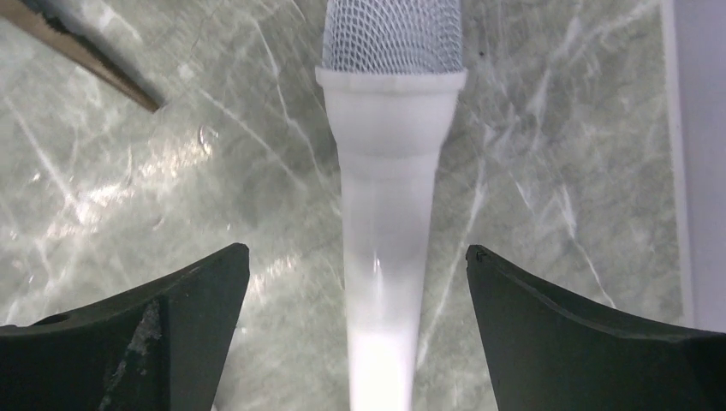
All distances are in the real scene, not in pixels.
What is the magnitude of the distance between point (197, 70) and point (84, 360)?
4.23 inches

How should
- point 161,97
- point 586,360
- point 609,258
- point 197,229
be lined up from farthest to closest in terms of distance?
1. point 609,258
2. point 197,229
3. point 161,97
4. point 586,360

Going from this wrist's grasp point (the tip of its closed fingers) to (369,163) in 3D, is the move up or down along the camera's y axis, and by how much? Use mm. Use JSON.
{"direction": "up", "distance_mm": 32}

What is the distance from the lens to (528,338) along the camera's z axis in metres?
0.090

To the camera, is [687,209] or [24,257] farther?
[687,209]

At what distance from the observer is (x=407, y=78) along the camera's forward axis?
0.104 meters

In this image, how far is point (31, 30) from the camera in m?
0.120

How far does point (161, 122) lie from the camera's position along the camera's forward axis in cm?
14.2

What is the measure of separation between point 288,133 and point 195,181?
44 mm

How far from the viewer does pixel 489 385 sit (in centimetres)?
22.6

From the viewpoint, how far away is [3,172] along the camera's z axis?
140mm

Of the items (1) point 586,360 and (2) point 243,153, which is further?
(2) point 243,153

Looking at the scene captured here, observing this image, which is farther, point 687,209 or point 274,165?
point 687,209

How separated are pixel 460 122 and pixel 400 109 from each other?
2.38 inches

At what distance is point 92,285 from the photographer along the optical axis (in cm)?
16.3

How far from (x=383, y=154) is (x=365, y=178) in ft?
0.037

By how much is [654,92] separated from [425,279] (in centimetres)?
13.9

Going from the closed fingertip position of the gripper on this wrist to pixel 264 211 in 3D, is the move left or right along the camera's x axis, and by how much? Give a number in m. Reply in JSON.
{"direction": "left", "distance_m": 0.040}

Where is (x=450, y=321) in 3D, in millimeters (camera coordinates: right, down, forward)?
(44, 64, 202)

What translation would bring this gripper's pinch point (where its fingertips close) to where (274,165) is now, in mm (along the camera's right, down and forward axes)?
(-34, -35, 6)

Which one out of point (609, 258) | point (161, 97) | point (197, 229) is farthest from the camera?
point (609, 258)

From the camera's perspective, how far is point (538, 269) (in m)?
0.198

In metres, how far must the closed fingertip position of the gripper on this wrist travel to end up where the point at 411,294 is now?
0.030

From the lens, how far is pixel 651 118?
0.576 feet

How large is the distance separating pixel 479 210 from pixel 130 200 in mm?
153

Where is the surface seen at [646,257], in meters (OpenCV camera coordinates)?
(0.156, 0.030, 0.208)

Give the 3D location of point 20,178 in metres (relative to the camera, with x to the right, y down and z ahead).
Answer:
(-0.135, -0.010, 0.142)
